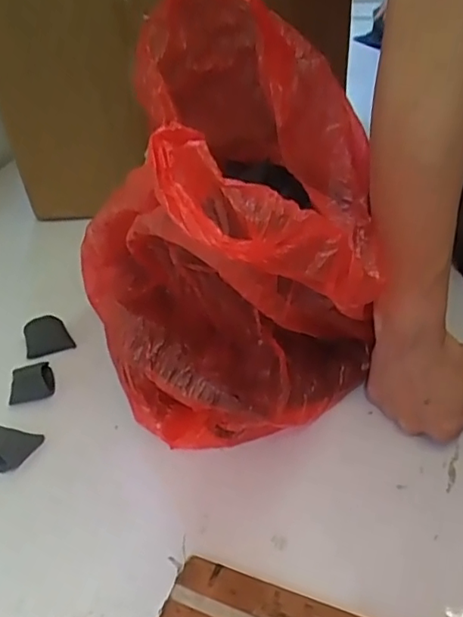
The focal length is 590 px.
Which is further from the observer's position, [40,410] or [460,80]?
[40,410]

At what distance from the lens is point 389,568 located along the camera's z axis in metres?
0.381

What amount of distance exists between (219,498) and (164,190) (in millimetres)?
241

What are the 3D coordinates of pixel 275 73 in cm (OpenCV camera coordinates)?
(3.7, -19.4, 48.5)

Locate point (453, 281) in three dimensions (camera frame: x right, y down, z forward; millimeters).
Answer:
(232, -28, 610)

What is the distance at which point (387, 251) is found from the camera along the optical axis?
399 millimetres

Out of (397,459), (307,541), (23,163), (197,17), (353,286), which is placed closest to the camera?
(353,286)

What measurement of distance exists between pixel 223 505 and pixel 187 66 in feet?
1.211

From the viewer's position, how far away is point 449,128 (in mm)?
457

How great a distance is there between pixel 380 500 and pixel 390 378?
8.9cm

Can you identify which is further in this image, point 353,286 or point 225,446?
point 225,446

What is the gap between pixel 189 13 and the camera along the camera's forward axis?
491 mm

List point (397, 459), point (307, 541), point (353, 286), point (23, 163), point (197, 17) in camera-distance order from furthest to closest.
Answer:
point (23, 163) > point (197, 17) > point (397, 459) > point (307, 541) > point (353, 286)

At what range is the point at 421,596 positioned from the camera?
36.8cm

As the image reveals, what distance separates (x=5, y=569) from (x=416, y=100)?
0.439 m

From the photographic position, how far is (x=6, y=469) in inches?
17.87

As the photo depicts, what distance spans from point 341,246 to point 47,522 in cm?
29.5

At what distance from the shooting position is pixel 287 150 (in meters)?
0.472

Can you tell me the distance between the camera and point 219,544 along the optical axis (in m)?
0.393

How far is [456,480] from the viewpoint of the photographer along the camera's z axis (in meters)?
0.425

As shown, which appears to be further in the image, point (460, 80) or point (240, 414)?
point (240, 414)

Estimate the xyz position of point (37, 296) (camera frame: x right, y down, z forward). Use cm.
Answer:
(-20.2, -1.2, 61.2)

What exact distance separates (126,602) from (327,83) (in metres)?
0.413
